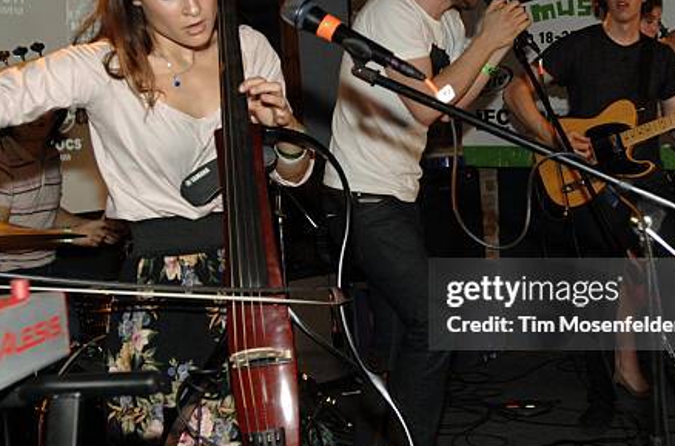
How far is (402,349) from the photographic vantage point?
337 cm

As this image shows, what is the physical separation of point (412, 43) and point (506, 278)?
213 cm

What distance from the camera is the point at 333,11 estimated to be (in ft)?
20.6

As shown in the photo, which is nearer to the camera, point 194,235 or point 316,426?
point 194,235

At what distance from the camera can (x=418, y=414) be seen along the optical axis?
132 inches

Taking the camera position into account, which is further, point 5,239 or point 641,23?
point 641,23

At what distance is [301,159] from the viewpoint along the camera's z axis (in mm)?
2188

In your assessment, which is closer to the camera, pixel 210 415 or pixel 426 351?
pixel 210 415

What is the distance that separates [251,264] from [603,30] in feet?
9.26

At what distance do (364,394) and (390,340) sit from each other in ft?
0.63

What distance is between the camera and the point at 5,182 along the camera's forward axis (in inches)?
136

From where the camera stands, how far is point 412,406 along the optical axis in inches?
132

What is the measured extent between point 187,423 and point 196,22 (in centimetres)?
76

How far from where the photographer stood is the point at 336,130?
3.37 m

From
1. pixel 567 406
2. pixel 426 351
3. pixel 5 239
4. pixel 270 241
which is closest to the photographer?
pixel 270 241

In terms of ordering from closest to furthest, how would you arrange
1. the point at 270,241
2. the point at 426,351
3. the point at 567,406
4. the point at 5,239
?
the point at 270,241
the point at 5,239
the point at 426,351
the point at 567,406

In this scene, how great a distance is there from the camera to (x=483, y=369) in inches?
209

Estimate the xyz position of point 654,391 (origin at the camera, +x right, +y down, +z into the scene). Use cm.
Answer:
(61, 32, 208)

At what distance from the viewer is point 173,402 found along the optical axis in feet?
6.91

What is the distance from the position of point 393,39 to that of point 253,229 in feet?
4.79

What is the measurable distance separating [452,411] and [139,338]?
105 inches

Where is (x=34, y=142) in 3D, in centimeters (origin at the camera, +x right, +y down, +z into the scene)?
(-97, -26, 345)

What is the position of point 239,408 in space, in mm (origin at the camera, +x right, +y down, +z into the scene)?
(-159, 300, 1762)
